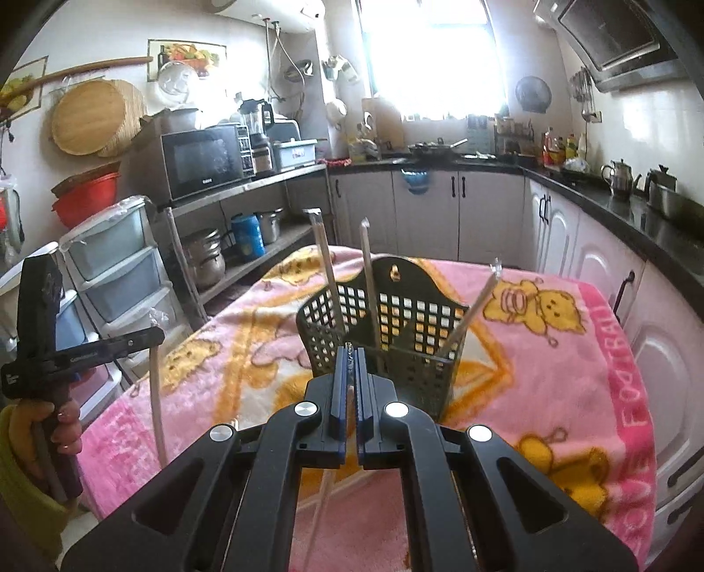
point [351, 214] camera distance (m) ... 1.803
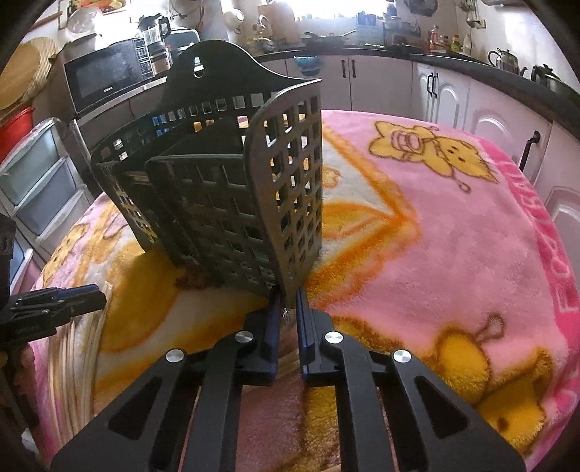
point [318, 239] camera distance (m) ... 0.161
